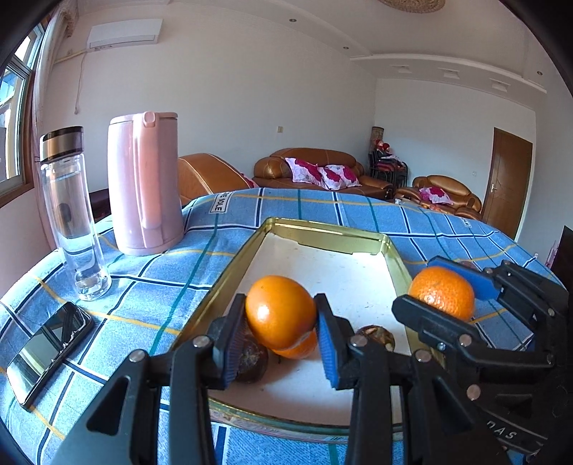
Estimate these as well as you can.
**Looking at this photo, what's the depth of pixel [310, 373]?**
15.4 cm or so.

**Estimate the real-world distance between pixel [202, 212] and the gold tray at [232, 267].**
My estimate is 22.9 cm.

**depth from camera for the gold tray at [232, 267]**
The camera is 22.3 cm from the gold tray at [232, 267].

